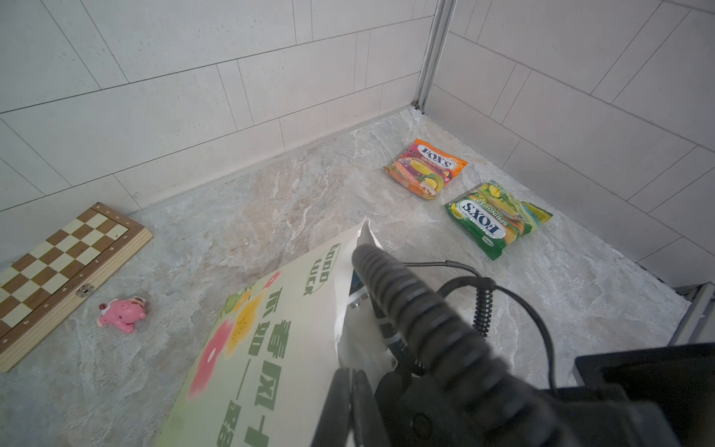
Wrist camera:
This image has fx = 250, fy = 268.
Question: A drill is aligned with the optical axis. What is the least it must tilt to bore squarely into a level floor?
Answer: Approx. 39°

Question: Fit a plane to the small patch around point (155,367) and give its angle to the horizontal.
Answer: Approx. 0°

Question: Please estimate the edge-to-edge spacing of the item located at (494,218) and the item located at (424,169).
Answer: Approx. 30 mm

